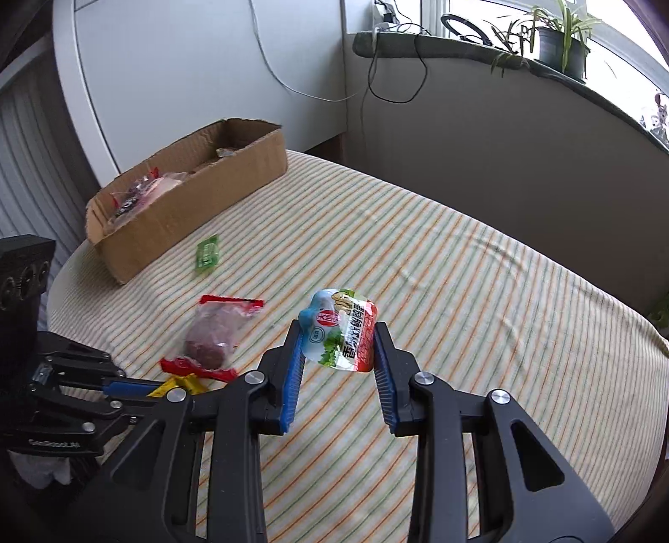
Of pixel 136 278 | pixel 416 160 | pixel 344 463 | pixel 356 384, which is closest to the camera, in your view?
pixel 344 463

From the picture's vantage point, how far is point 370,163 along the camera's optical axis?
2.398ft

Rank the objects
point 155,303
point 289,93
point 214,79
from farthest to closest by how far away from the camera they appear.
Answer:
1. point 289,93
2. point 214,79
3. point 155,303

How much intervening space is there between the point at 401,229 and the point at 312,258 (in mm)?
88

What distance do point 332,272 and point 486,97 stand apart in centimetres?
52.6

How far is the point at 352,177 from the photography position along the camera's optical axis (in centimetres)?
29.7

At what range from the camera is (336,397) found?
0.482 ft

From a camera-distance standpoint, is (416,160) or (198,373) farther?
(416,160)

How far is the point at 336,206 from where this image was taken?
0.262 meters

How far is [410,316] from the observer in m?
0.180

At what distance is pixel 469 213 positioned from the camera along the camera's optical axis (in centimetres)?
60.9

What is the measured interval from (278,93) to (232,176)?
368 mm

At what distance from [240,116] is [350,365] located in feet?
1.746

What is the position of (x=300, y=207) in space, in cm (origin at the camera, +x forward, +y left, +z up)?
(26.6, 3.6, 6.8)

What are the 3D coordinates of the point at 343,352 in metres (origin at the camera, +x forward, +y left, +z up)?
(0.098, -0.003, -0.031)

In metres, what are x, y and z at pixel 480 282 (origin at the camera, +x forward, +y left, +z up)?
(0.191, -0.121, -0.010)

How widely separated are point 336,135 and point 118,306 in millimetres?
712

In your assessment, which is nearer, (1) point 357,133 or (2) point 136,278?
(2) point 136,278

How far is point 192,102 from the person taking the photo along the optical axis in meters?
0.343

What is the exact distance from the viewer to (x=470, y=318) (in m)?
0.173

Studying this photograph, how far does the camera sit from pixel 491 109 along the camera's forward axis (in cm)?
40.2

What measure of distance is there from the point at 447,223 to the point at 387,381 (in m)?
0.205
